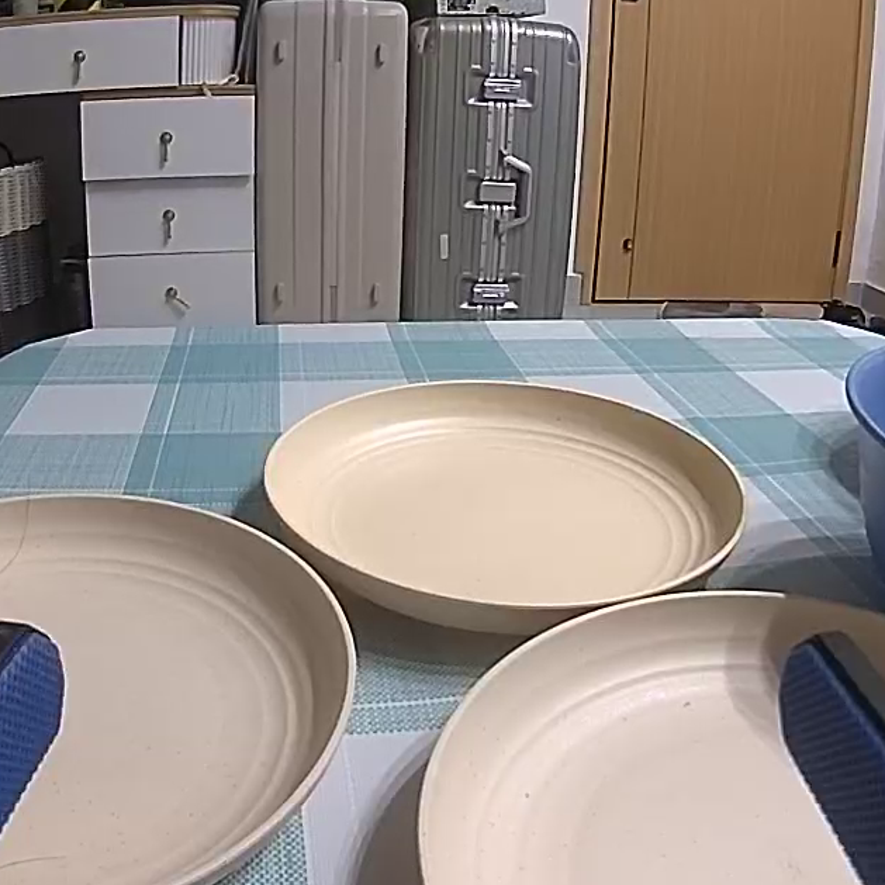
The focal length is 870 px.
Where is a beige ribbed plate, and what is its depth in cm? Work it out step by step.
Pixel: (459, 504)
Endpoints: (273, 507), (743, 507)
Span in pixels = 743 - 273 = 470 px
Real span ~ 23.1 cm
Distance from the camera = focal length * real span / span in pixels = 870 * 23.1 / 470 = 42.8 cm
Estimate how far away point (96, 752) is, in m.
0.27
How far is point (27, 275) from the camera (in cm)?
204.2
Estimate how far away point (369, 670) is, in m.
0.33
